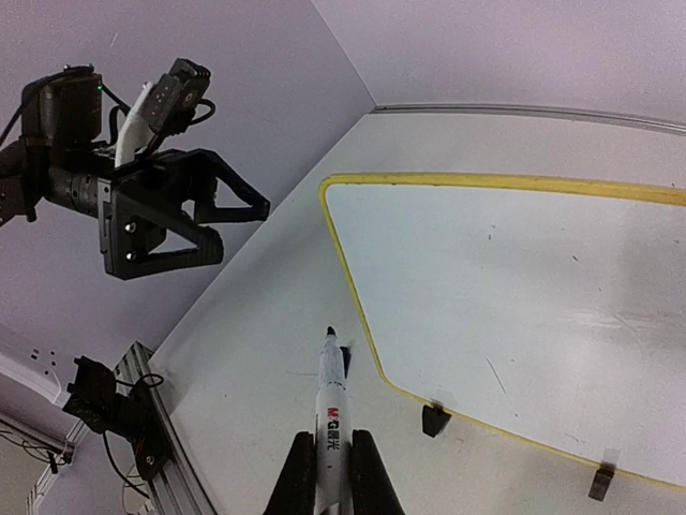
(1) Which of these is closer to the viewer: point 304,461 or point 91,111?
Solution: Point 304,461.
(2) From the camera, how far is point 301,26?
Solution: 66.3 centimeters.
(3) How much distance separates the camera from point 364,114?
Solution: 83.0 centimeters.
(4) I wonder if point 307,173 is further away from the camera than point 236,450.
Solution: Yes.
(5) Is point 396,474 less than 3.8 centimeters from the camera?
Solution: No.
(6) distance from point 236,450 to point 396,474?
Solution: 40.1 centimeters.
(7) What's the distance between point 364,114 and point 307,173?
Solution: 21.2 centimeters.
